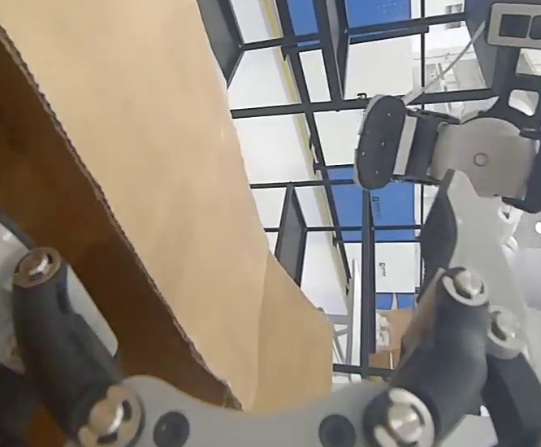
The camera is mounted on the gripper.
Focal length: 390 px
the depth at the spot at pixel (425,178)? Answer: 267 millimeters
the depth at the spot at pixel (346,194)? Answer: 3309 millimeters
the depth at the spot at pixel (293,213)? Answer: 1685 millimeters
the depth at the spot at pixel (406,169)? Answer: 259 millimeters
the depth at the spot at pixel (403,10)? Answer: 2461 millimeters
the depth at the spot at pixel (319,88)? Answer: 3027 millimeters
